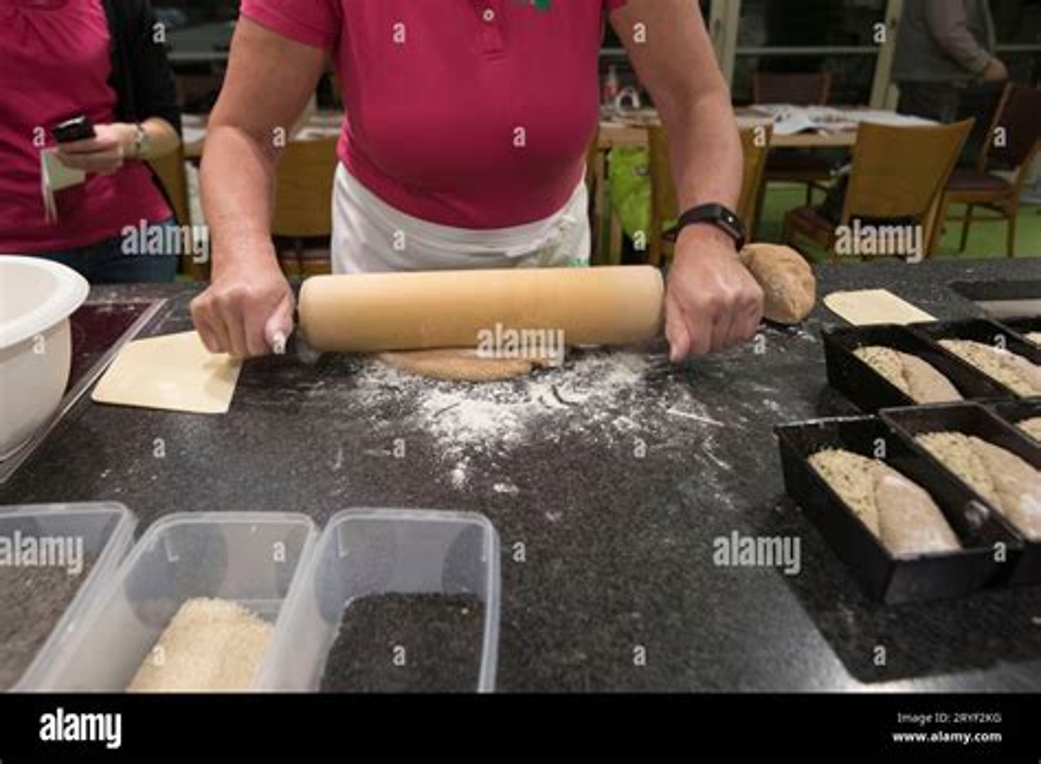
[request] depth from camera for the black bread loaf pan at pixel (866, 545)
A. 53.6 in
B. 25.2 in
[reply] B.
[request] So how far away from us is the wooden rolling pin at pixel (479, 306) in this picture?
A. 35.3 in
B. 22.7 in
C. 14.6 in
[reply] A.
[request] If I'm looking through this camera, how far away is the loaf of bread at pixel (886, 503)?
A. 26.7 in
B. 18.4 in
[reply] A.
